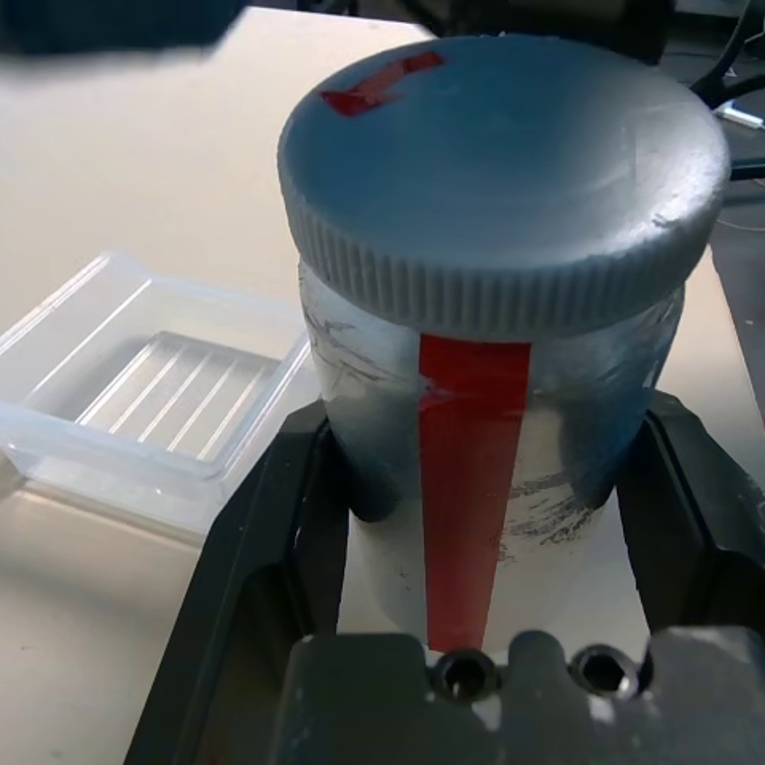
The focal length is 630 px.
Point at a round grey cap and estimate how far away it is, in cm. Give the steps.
Position in the image: (512, 187)
Edge pixels: (282, 188), (722, 188)
Size in pixels = 722 - 282 = 440 px
Real size ~ 4.7 cm
Distance = focal length * real size / size in pixels = 630 * 4.7 / 440 = 6.7 cm
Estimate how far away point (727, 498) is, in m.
0.09
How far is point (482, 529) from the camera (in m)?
0.09
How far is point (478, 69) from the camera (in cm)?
8.1
